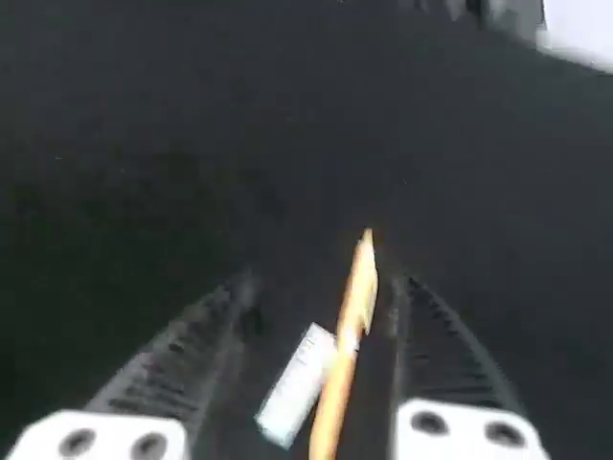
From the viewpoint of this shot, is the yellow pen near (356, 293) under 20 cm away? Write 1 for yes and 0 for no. 0
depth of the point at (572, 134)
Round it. ~35 cm
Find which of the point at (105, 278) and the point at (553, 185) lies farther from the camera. the point at (553, 185)
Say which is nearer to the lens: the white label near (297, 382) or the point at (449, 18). the white label near (297, 382)
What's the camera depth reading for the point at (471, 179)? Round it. ~32 cm
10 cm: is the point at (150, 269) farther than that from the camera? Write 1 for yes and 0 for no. 1
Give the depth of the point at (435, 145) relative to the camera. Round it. ~33 cm
